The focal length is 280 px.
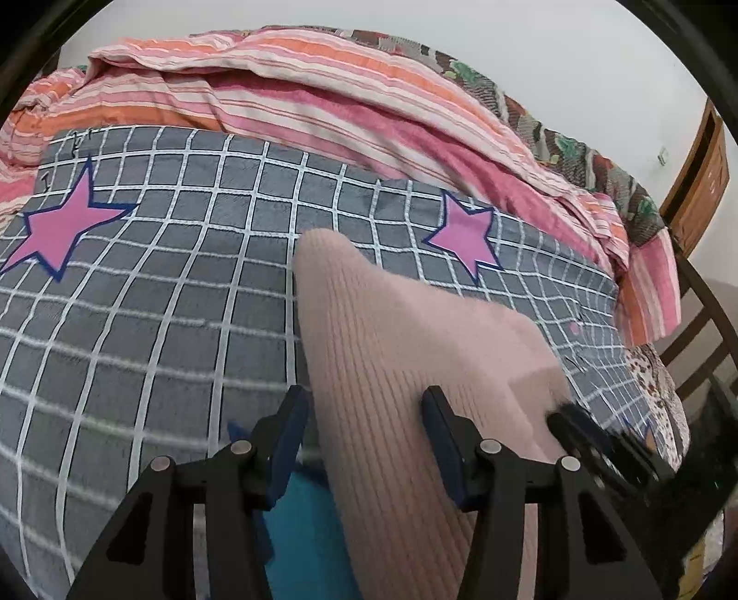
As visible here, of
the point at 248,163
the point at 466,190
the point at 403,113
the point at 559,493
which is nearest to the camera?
the point at 559,493

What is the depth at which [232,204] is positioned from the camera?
231mm

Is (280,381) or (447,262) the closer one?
(280,381)

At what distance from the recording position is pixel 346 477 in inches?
4.00

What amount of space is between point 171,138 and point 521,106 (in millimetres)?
606

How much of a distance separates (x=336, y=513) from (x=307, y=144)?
31.9cm

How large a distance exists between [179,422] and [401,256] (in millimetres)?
237

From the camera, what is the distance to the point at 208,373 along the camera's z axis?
13.7 cm

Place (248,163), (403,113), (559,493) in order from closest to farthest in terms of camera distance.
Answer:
1. (559,493)
2. (248,163)
3. (403,113)

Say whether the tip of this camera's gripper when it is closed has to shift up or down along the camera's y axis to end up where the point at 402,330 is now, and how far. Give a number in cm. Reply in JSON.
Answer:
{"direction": "up", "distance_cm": 3.0}

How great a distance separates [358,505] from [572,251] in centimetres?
47.3

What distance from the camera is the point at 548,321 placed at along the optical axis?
31.2 centimetres

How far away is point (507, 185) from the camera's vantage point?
0.320m

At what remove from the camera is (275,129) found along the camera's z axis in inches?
9.50

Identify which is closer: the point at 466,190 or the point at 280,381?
the point at 280,381

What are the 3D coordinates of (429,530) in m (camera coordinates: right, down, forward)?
(0.023, 0.073, 0.079)

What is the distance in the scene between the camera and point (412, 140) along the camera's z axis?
0.278m

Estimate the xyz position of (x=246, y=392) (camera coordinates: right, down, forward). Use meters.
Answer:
(-0.064, 0.038, 0.139)

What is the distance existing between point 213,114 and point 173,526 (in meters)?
0.345

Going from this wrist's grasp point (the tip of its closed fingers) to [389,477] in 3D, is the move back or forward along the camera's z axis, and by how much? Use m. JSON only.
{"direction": "back", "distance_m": 0.037}

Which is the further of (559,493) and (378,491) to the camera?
(378,491)

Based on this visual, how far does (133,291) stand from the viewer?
0.484ft

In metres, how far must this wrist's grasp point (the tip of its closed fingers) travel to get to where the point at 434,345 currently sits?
0.047

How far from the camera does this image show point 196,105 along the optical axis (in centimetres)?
20.1

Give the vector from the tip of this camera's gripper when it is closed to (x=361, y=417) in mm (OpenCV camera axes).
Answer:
(-1, 4, -19)

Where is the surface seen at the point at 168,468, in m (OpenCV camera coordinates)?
(-0.058, 0.043, 0.061)

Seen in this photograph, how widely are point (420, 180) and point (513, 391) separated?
0.254 m
